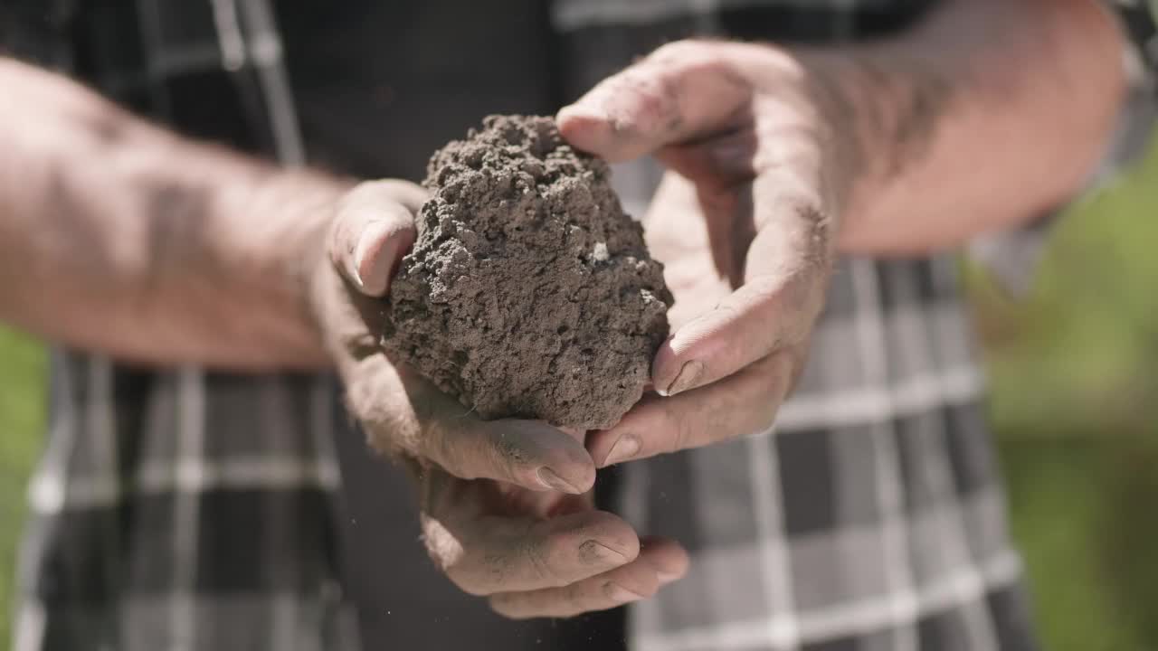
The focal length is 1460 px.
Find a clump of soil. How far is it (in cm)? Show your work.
Position in the image: (527, 283)
Edge pixels: (474, 130), (580, 427)
Apparent span = sqrt((580 - 474)**2 + (427 - 130)**2) = 315 px
Actual span ~ 10.0 cm
Distance = focal length * actual span / apparent span = 1460 * 10.0 / 315 = 46.3 cm
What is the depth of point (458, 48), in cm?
61.6
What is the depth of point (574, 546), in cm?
42.4
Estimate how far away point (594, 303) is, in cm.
46.8
